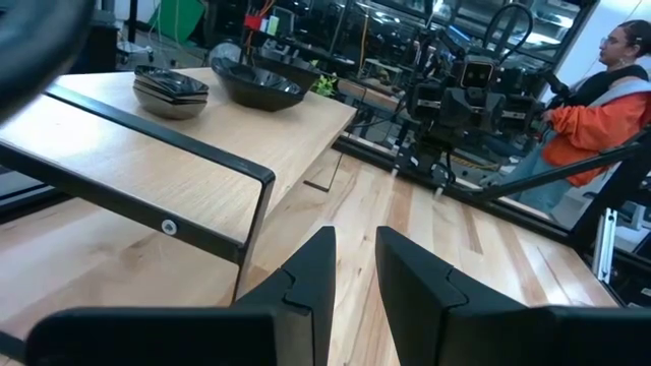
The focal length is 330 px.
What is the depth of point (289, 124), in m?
0.32
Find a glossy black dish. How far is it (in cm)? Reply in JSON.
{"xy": [258, 89], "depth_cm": 30.4}
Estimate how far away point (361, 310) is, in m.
0.34
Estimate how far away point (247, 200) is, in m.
0.17
